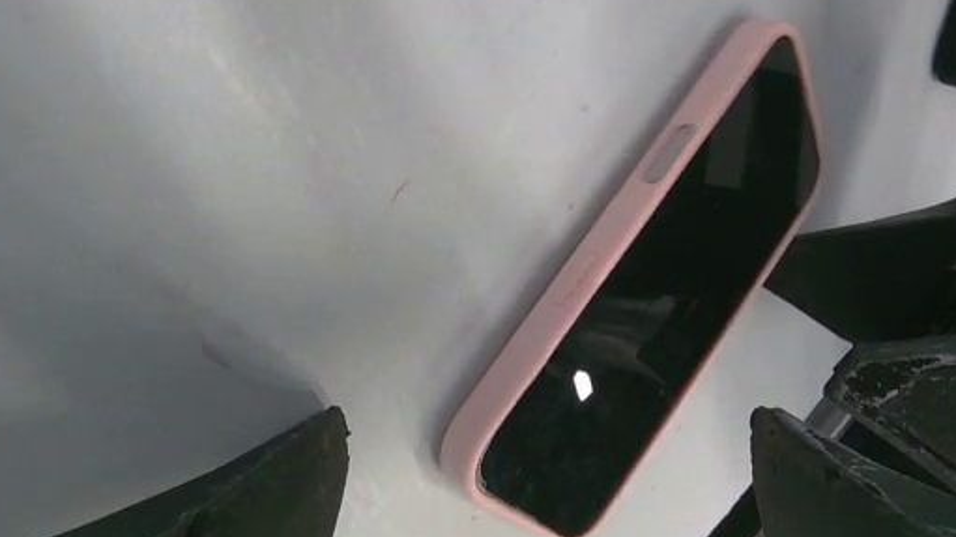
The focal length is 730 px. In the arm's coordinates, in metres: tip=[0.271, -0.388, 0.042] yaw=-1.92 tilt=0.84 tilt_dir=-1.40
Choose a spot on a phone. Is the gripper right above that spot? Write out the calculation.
Phone: pixel (678, 289)
Spot straight below the gripper: (449, 369)
Error right in the image ≈ 0.071 m
Error up in the image ≈ 0.000 m
Image right, in the arm's axes = (cos(yaw), sin(yaw)) = (cos(-1.92), sin(-1.92)) = (-0.342, -0.940)
Image up, in the arm's axes = (-sin(yaw), cos(yaw)) = (0.940, -0.342)
Move = error right * image right + error up * image up = 0.071 * (-0.342, -0.940) + 0.000 * (0.940, -0.342) = (-0.024, -0.067) m
New position = tip + move = (0.271, -0.388) + (-0.024, -0.067) = (0.247, -0.455) m
Length of the move = sqrt((-0.024)^2 + (-0.067)^2) = 0.071 m
Lined up (within 0.02 m)? 0.071 >= 0.02, so no
